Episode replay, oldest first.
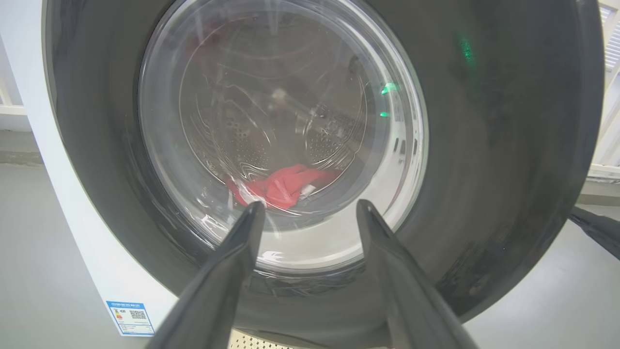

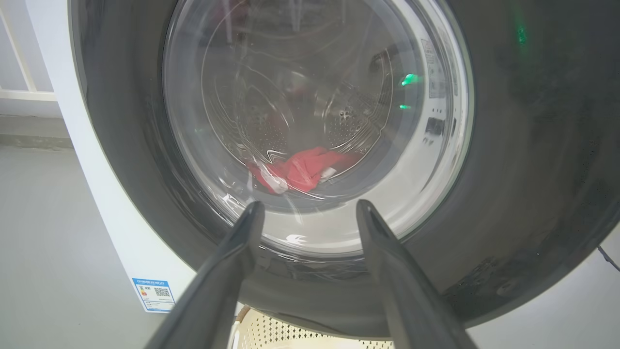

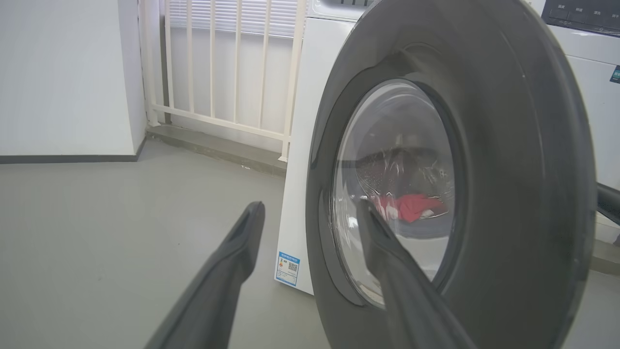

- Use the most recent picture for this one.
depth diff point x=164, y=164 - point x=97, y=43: 33.0 centimetres
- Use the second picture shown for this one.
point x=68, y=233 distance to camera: 67.4 centimetres
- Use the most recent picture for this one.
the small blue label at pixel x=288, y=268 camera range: 67.5 centimetres
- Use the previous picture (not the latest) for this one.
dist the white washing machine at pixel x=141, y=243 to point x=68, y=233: 54.9 centimetres
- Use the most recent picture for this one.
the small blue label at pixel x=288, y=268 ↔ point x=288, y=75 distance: 90.0 centimetres
